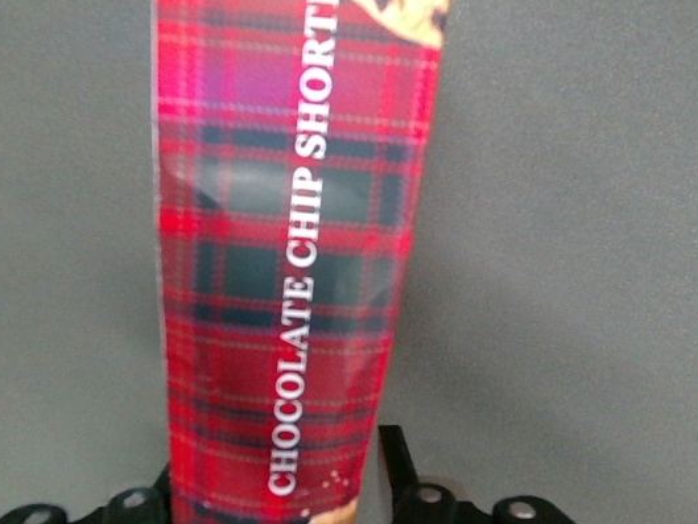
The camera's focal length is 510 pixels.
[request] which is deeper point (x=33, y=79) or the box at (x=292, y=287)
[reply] That's point (x=33, y=79).
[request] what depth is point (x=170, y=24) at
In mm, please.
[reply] Close to 71 millimeters.
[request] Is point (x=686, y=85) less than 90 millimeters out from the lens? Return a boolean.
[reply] False
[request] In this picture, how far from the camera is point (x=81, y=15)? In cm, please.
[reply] Maybe 14.5 centimeters.
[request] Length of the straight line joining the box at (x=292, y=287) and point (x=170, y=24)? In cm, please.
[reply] My estimate is 4.0 centimeters.
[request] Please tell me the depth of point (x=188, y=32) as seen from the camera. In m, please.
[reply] It's roughly 0.070 meters from the lens.
